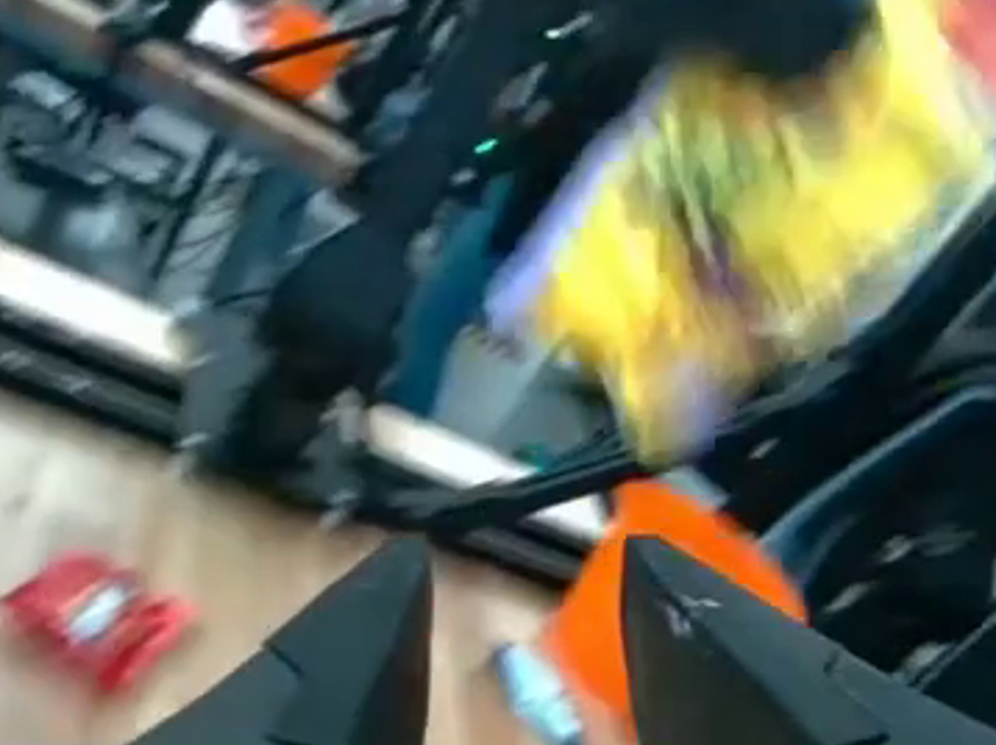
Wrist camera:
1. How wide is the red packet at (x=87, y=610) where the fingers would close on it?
around 7.0 centimeters
